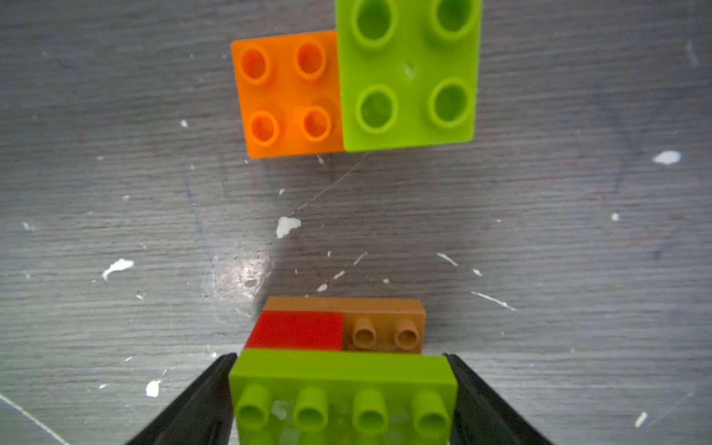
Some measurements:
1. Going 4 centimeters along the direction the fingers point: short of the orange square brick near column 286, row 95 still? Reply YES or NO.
NO.
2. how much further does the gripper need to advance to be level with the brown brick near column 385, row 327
0.6 centimeters more.
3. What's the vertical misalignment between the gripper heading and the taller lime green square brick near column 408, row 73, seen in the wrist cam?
That's 9.1 centimeters up, gripper frame.
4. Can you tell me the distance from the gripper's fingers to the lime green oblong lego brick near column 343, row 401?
That's about 2.5 centimeters.
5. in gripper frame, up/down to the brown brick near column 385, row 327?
Jog 1.3 centimeters up.
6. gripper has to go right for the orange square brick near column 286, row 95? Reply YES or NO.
NO.
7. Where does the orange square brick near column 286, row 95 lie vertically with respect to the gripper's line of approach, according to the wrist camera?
8.7 centimeters up in the wrist view.
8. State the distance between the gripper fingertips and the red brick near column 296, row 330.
Around 2.6 centimeters to the red brick near column 296, row 330.
